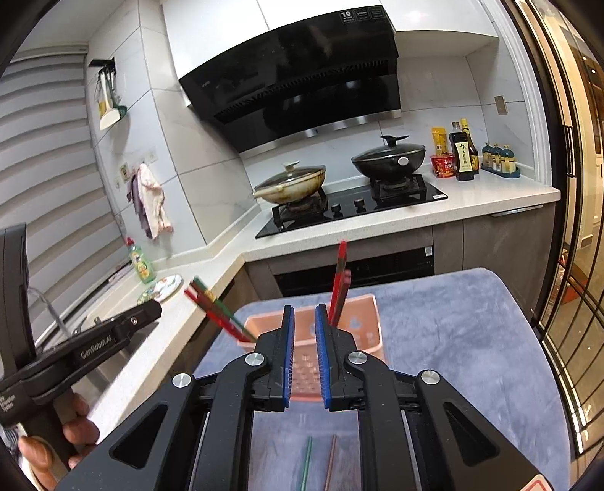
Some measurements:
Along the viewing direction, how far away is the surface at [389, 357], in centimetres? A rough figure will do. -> ~34 centimetres
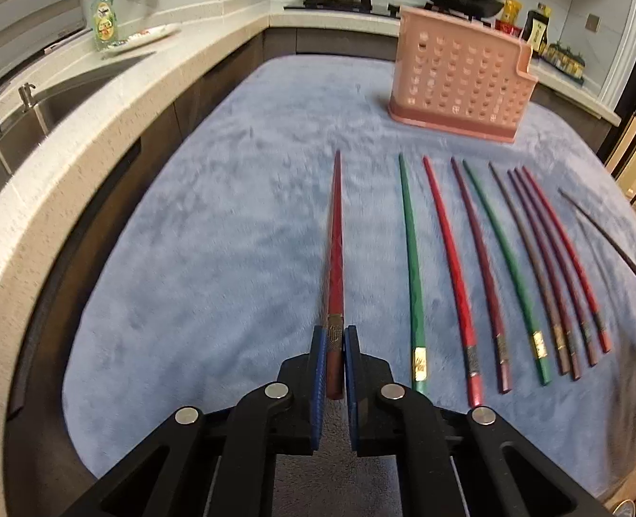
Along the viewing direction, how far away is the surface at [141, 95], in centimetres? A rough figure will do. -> ~23 centimetres
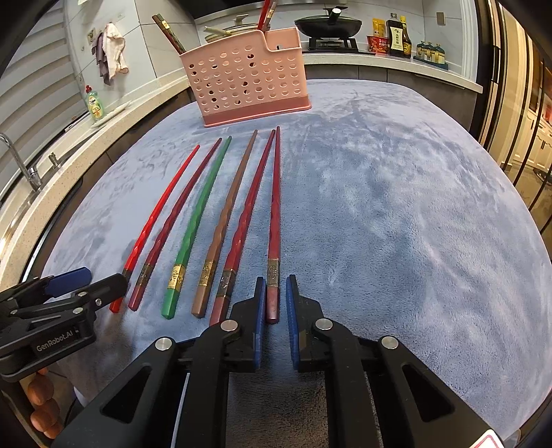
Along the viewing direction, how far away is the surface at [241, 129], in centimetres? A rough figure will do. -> ~28 centimetres
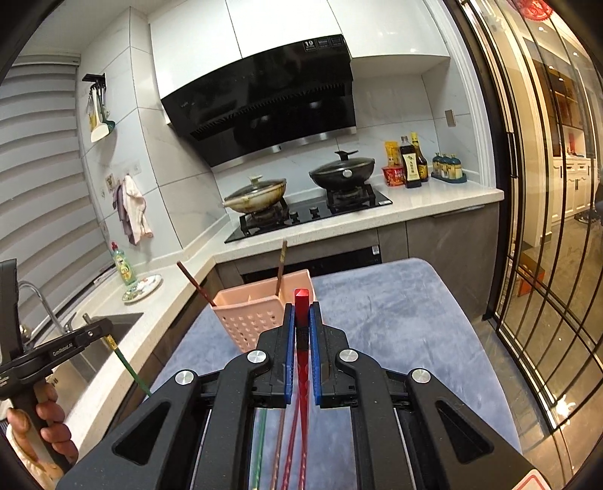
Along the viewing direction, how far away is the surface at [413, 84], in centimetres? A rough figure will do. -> ~104 centimetres
